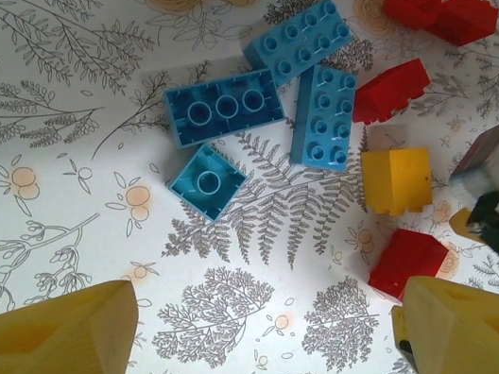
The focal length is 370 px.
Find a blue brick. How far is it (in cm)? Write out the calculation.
Pixel: (311, 36)
Endpoints: (285, 22), (311, 66)
Size in the image = √((311 - 285)² + (66 - 22)²) = 51 px
Real size ≈ 3.0 cm
Distance = focal length · real size / size in the image = 370 · 3.0 / 51 = 21.8 cm
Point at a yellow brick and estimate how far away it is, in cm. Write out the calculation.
Pixel: (397, 182)
Endpoints: (364, 184), (430, 180)
Size in the image = √((430 - 364)² + (184 - 180)²) = 66 px
Real size ≈ 4.2 cm
Distance = focal length · real size / size in the image = 370 · 4.2 / 66 = 23.5 cm
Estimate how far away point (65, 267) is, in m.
0.196
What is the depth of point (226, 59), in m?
0.229
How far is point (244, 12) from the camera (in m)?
0.234
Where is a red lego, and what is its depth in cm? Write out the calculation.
Pixel: (414, 253)
Endpoints: (390, 295), (426, 234)
Size in the image = √((426 - 390)² + (295 - 234)²) = 71 px
Real size ≈ 4.7 cm
Distance = focal length · real size / size in the image = 370 · 4.7 / 71 = 24.5 cm
